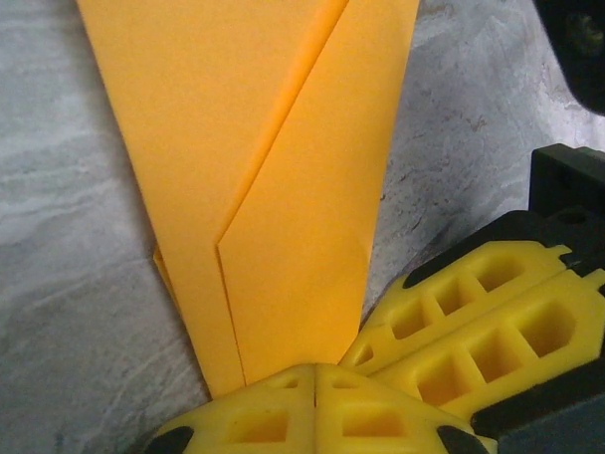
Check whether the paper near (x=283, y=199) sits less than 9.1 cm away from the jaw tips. Yes.
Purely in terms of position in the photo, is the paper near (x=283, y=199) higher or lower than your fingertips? Higher.
